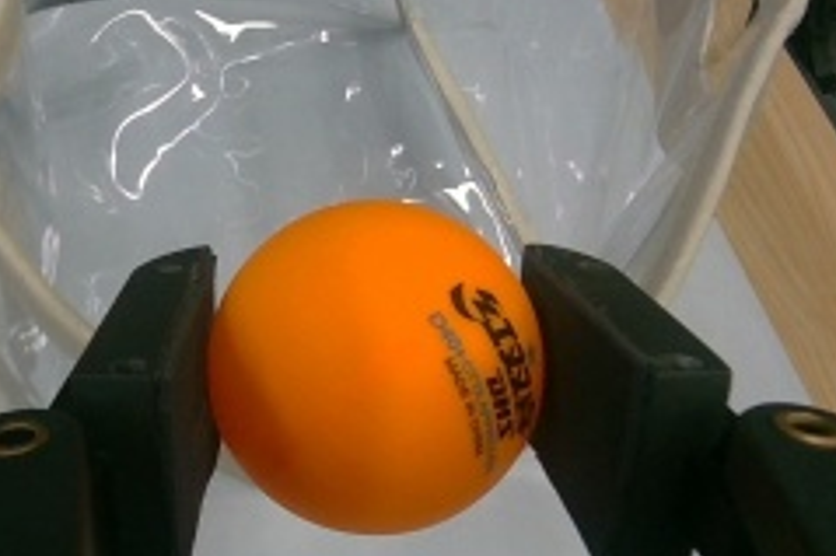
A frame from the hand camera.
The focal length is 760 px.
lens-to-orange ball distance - 0.086m
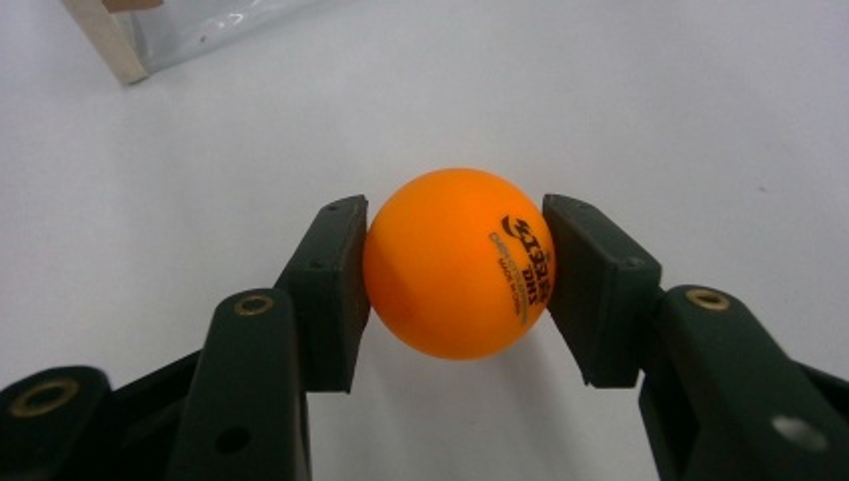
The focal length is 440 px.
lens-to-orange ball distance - 0.085m
